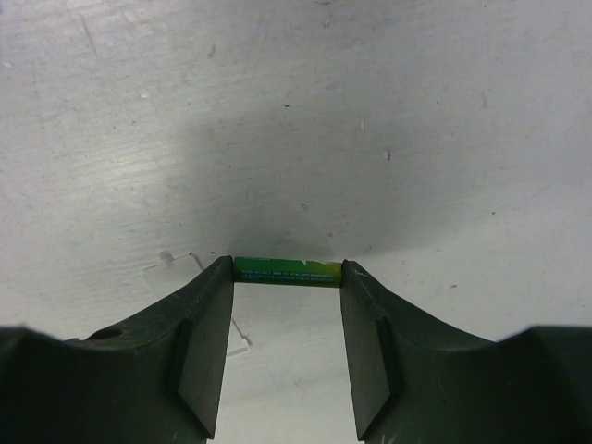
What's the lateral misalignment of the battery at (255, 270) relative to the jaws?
1.1 centimetres left
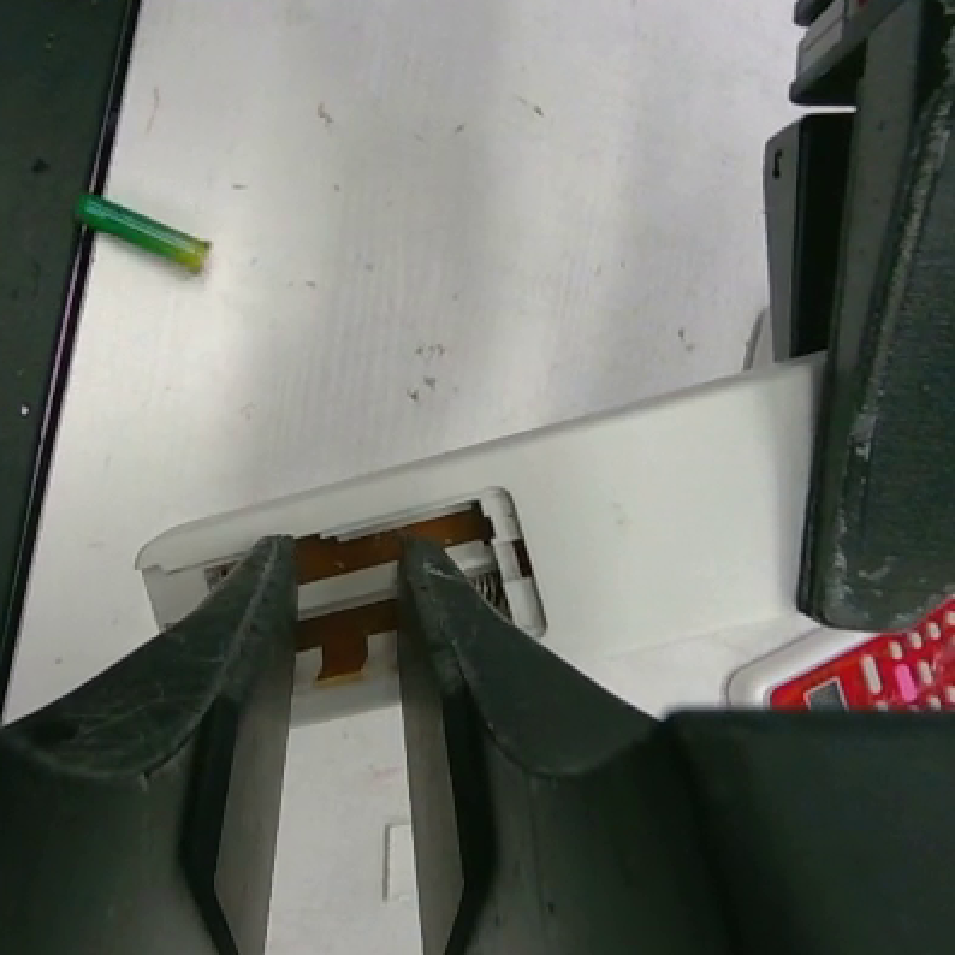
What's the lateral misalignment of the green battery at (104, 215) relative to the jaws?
7.9 centimetres left
